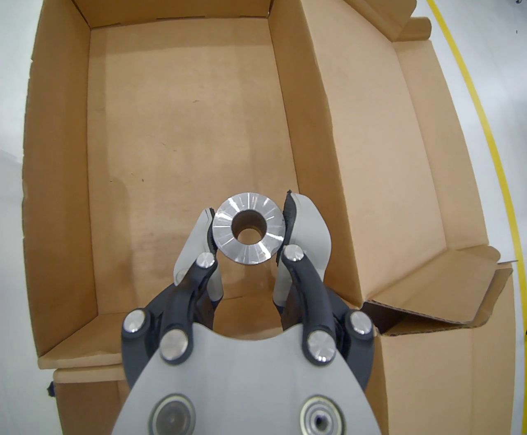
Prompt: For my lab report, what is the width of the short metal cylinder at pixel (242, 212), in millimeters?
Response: About 40 millimeters across.

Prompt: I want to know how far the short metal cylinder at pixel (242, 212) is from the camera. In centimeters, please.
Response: 11.2 centimeters from the camera.

